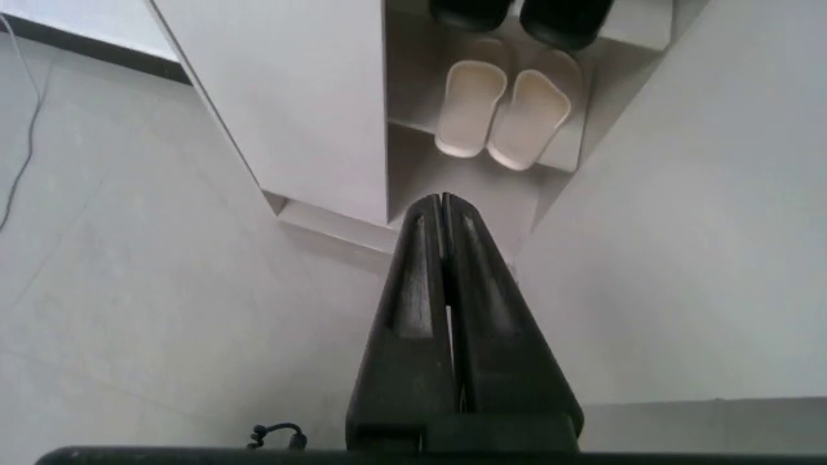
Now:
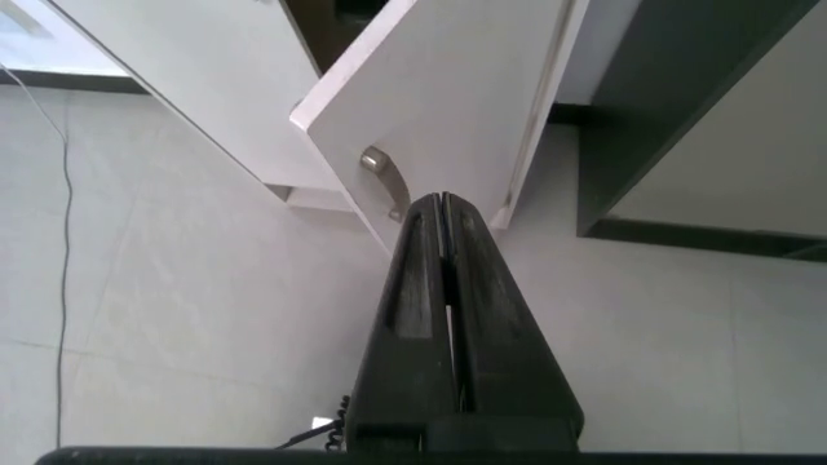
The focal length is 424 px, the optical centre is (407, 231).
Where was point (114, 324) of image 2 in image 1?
[37, 315]
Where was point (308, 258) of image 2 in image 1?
[286, 282]
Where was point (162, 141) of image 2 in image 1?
[151, 126]
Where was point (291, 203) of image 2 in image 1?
[282, 218]
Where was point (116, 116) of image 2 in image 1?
[107, 90]
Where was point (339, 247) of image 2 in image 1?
[324, 276]
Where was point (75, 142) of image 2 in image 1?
[51, 106]
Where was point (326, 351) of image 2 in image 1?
[285, 390]
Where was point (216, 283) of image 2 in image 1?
[175, 289]
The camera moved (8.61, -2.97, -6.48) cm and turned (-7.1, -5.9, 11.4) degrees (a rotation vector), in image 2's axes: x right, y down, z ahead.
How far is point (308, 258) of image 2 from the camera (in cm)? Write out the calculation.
In image 1: (286, 282)
Lens distortion: small
Corrected for the turn = (286, 282) rotated by (7.1, 5.9, -11.4) degrees = (340, 247)
Disparity in x = 340 - 308 = 32 px
Pixels from centre = 340 - 407 = -67 px
Depth = (focal length * move right - pixels from centre * move ahead) / disparity = (424 * 8.61 - (-67) * (-6.48)) / 32 = (3650.64 - 434.16) / 32 = 3216.48 / 32 = 100.5 cm
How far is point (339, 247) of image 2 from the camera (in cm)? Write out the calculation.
In image 1: (324, 276)
Lens distortion: small
Corrected for the turn = (324, 276) rotated by (7.1, 5.9, -11.4) degrees = (374, 234)
Disparity in x = 374 - 339 = 35 px
Pixels from centre = 374 - 407 = -33 px
Depth = (focal length * move right - pixels from centre * move ahead) / disparity = (424 * 8.61 - (-33) * (-6.48)) / 35 = (3650.64 - 213.84) / 35 = 3436.8 / 35 = 98.2 cm
